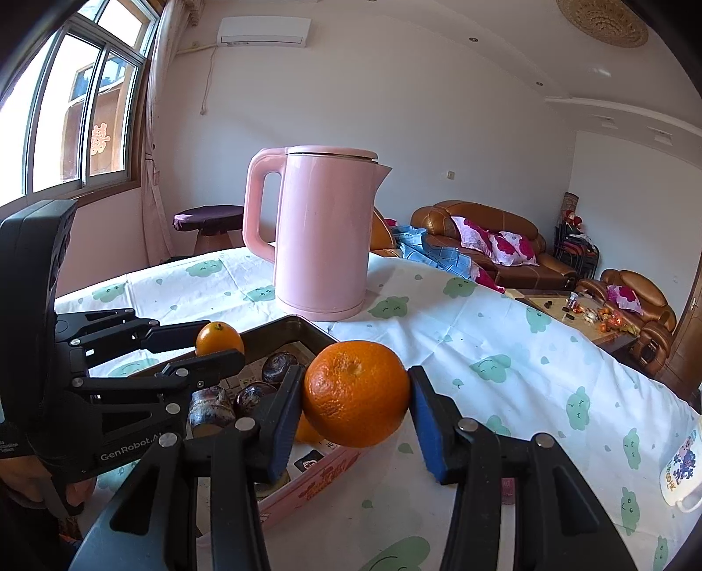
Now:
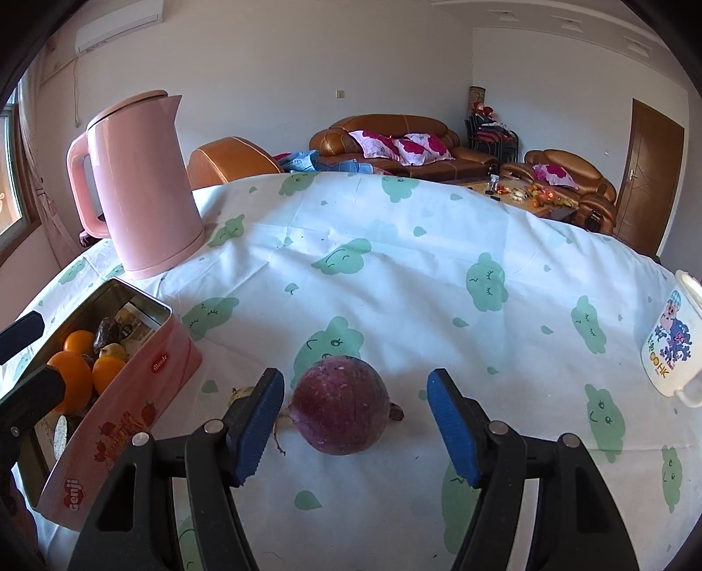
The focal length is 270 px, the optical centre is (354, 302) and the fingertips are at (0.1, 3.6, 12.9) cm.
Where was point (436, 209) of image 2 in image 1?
[560, 346]
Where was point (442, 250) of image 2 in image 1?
[555, 378]
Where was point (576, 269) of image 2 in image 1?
[635, 408]
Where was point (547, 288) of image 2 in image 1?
[613, 419]
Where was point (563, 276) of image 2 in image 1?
[625, 412]
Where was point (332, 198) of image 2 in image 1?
[487, 313]
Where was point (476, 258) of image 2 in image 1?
[575, 389]
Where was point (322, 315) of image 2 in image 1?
[484, 412]
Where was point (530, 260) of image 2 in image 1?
[608, 397]
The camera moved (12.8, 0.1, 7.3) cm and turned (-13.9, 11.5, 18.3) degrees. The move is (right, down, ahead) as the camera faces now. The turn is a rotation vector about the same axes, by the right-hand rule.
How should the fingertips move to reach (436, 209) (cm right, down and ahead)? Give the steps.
Same point in image 1: (560, 346)
Lens distortion: too large to triangulate
Depth by eye ≈ 26.7 cm
Right of the camera ≈ 8.8 cm
Down from the camera ≈ -9.9 cm
From the fingertips = (right, down, depth) - fingertips = (8.8, -9.9, 26.7) - (0.1, 3.6, 12.9) = (8.7, -13.5, 13.8) cm
Would the fingertips close on that exact spot? no
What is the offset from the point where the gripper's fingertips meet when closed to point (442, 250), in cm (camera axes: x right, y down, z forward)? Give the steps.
Same point in image 1: (555, 378)
Lens distortion: too large to triangulate
Depth by eye ≈ 26.3 cm
Right of the camera ≈ 9.0 cm
Down from the camera ≈ -5.4 cm
From the fingertips = (right, down, depth) - fingertips = (9.0, -5.4, 26.3) - (0.1, 3.6, 12.9) = (8.9, -9.0, 13.4) cm
Would the fingertips close on that exact spot? no
